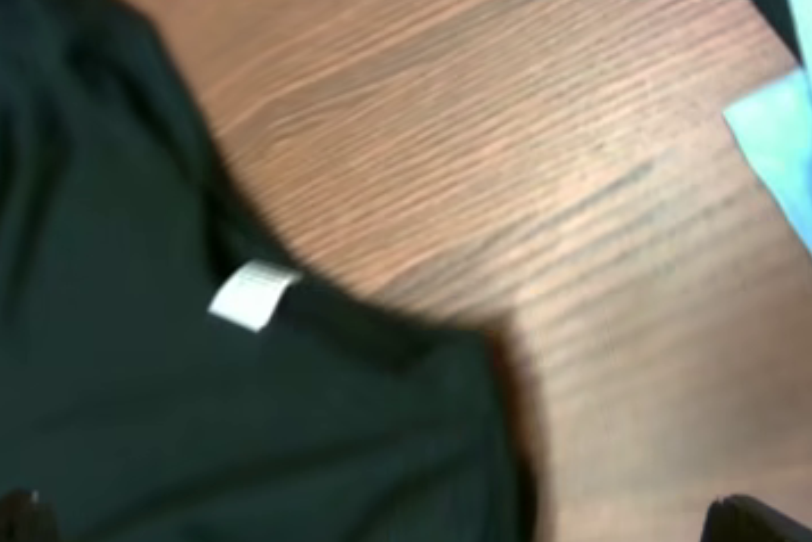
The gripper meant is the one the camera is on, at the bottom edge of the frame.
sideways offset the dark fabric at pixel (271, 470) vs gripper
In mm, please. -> 53 mm to the left
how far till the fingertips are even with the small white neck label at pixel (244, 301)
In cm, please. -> about 22.6 cm
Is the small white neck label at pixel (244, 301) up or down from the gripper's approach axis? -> down
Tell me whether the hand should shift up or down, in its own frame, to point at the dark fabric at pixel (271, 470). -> down
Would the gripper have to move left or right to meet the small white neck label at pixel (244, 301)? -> left
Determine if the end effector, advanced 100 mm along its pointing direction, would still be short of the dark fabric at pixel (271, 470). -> yes
